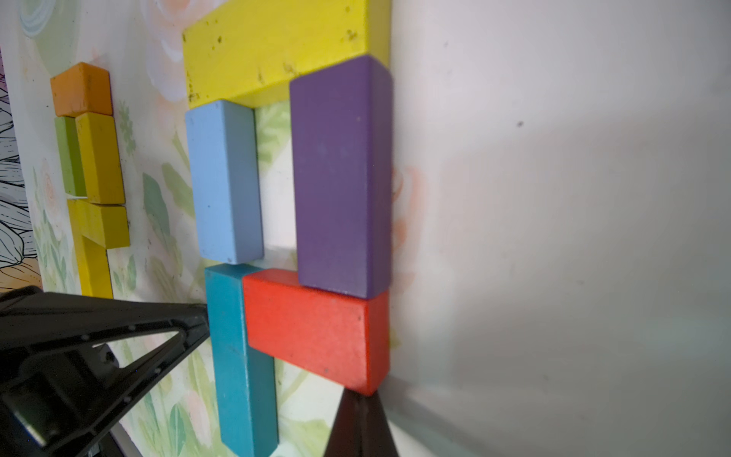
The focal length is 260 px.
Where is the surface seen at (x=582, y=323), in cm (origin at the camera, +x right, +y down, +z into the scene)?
(5.4, 1.9, 6.2)

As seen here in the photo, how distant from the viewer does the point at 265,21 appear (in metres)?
0.082

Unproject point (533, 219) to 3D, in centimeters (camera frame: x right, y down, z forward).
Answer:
(4.3, -0.4, 6.4)

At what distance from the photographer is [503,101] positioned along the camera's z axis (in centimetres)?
6.3

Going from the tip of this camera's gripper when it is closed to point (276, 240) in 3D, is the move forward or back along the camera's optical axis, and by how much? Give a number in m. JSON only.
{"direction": "forward", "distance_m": 0.020}

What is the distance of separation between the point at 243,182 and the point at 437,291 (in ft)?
0.287

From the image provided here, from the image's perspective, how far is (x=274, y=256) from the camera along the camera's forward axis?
0.118m

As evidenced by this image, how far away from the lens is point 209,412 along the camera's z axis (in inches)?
6.93

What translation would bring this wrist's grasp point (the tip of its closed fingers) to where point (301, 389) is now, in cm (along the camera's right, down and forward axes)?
(-2.8, 1.6, 2.6)

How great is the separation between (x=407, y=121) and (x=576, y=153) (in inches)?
1.65

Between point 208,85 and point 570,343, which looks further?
point 208,85

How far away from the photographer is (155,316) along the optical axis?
129 mm

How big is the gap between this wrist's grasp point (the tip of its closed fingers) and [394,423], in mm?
19

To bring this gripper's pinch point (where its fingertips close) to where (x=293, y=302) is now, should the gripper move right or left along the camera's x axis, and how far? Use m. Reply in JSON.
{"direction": "left", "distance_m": 0.024}

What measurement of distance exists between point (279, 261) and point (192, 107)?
0.072m

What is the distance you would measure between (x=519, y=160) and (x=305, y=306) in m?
0.075

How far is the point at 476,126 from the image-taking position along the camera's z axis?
6.7 cm

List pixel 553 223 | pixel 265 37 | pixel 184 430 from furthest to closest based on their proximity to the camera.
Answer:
pixel 184 430 → pixel 265 37 → pixel 553 223

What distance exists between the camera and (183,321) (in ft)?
0.453

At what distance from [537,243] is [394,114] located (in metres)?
0.052

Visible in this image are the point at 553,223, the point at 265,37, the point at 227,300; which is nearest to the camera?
the point at 553,223

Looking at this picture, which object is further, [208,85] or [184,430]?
[184,430]

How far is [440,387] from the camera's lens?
0.083m

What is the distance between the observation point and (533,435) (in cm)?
7.1

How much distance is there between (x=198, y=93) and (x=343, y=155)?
79 mm

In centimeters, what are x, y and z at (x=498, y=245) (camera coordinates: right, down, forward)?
(3.7, 0.2, 6.8)

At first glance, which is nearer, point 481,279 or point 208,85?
point 481,279
